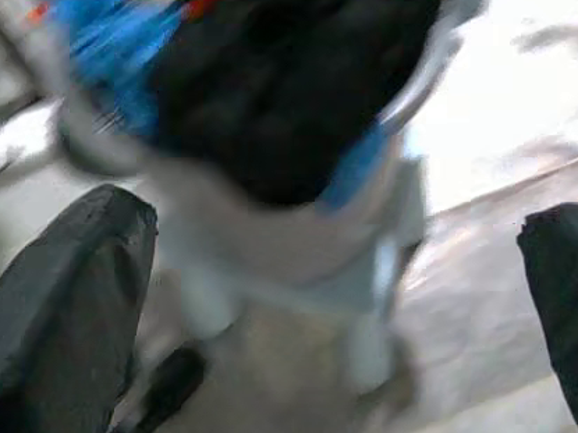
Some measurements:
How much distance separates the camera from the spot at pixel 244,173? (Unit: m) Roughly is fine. 0.36 m
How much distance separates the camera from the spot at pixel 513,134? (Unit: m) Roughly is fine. 1.00 m
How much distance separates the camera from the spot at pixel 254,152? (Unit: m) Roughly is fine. 0.35 m
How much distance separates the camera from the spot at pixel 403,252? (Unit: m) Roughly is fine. 0.93 m
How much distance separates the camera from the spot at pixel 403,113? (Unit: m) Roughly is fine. 0.39 m
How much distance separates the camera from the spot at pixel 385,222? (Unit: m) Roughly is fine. 0.68 m
